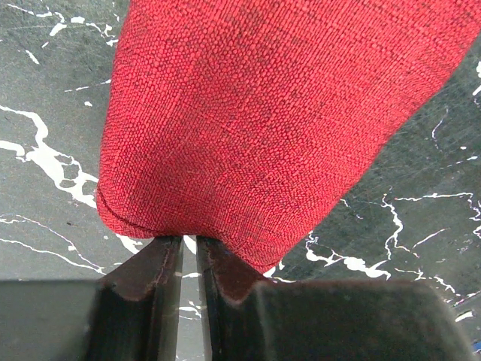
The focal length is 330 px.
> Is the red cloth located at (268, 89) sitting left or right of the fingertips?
right
